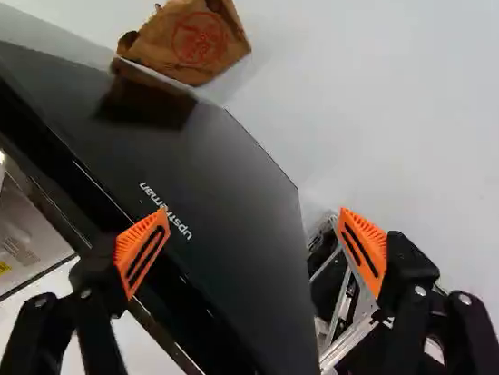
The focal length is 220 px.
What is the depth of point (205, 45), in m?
0.768
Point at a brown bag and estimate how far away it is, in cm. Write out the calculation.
Pixel: (192, 39)
Endpoints: (166, 4), (228, 66)
Span in the image = sqrt((228 - 166)^2 + (66 - 4)^2) = 88 px
Actual span ≈ 31.7 cm
Distance = focal length * actual span / span in the image = 220 * 31.7 / 88 = 79.2 cm
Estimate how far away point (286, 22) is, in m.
0.852
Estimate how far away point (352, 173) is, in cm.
88.9
